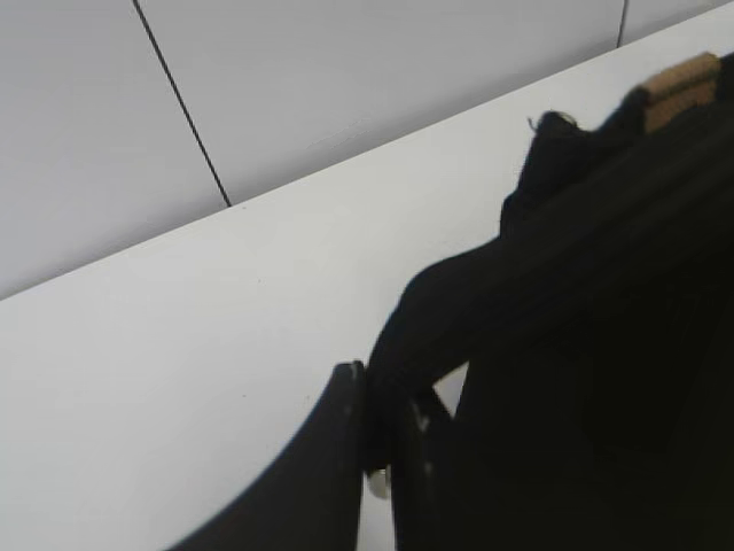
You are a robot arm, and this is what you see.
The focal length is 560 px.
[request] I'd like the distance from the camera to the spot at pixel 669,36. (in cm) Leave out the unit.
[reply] 63.0
